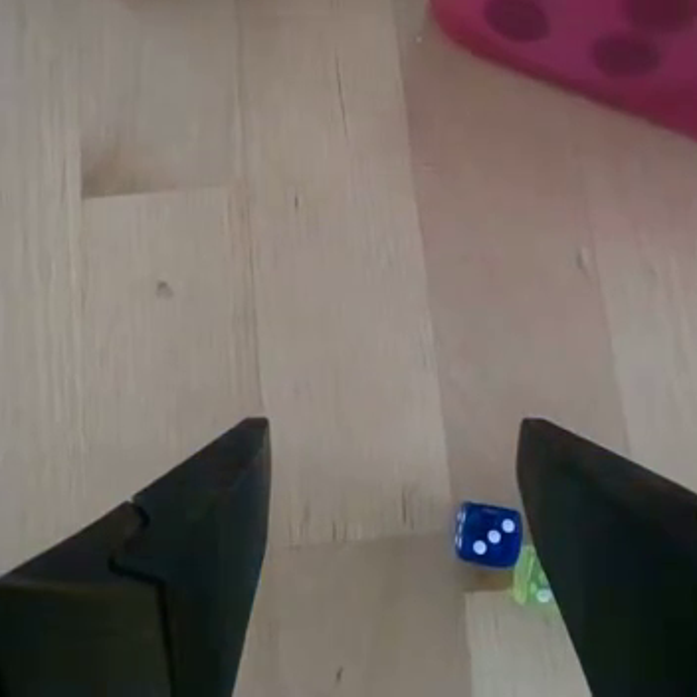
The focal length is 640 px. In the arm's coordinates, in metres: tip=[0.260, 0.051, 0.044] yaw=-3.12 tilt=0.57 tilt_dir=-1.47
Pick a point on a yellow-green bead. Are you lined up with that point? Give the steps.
Yellow-green bead: pixel (523, 575)
Where the gripper would land: (394, 460)
Gap right in the image: about 0.031 m
Gap up in the image: about -0.028 m
Image right, in the arm's axes = (cos(yaw), sin(yaw)) = (cos(-3.12), sin(-3.12)) = (-1.000, -0.022)
Image up, in the arm's axes = (-sin(yaw), cos(yaw)) = (0.022, -1.000)
Move = gap right * image right + gap up * image up = 0.031 * (-1.000, -0.022) + (-0.028) * (0.022, -1.000) = (-0.032, 0.027) m
New position = tip + move = (0.260, 0.051) + (-0.032, 0.027) = (0.228, 0.078) m
Distance to move = sqrt((-0.032)^2 + 0.027^2) = 0.042 m
Lined up (within 0.02 m)? 0.042 >= 0.02, so no
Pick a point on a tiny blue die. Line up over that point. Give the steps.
Tiny blue die: pixel (490, 533)
Where the gripper would land: (394, 460)
Gap right in the image: about 0.022 m
Gap up in the image: about -0.017 m
Image right, in the arm's axes = (cos(yaw), sin(yaw)) = (cos(-3.12), sin(-3.12)) = (-1.000, -0.022)
Image up, in the arm's axes = (-sin(yaw), cos(yaw)) = (0.022, -1.000)
Move = gap right * image right + gap up * image up = 0.022 * (-1.000, -0.022) + (-0.017) * (0.022, -1.000) = (-0.022, 0.017) m
New position = tip + move = (0.260, 0.051) + (-0.022, 0.017) = (0.238, 0.068) m
Distance to move = sqrt((-0.022)^2 + 0.017^2) = 0.028 m
Lined up to begin with (within 0.02 m)? 0.028 >= 0.02, so no
